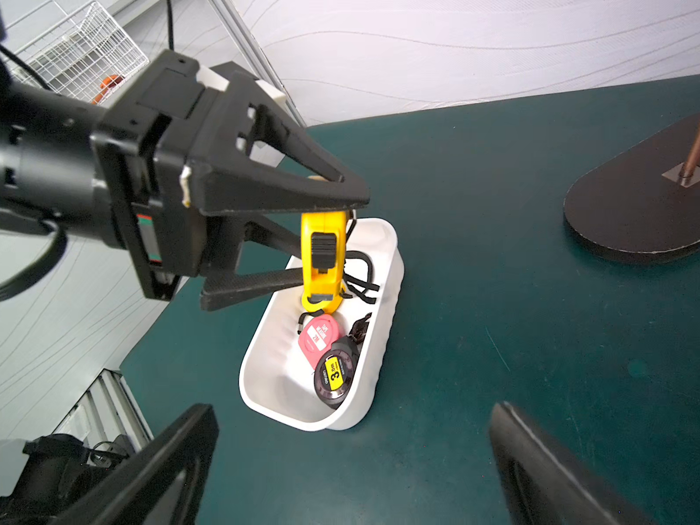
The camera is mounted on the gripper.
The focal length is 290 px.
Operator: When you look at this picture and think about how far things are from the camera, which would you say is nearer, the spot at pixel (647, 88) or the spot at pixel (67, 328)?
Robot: spot at pixel (647, 88)
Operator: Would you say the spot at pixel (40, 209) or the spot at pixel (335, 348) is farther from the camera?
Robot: spot at pixel (335, 348)
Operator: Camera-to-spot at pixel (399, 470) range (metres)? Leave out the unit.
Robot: 0.288
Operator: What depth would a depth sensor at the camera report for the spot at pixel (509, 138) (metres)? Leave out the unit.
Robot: 0.478
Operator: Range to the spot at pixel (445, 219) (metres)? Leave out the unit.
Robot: 0.440
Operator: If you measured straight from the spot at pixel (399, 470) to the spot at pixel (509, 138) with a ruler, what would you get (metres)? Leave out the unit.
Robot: 0.468
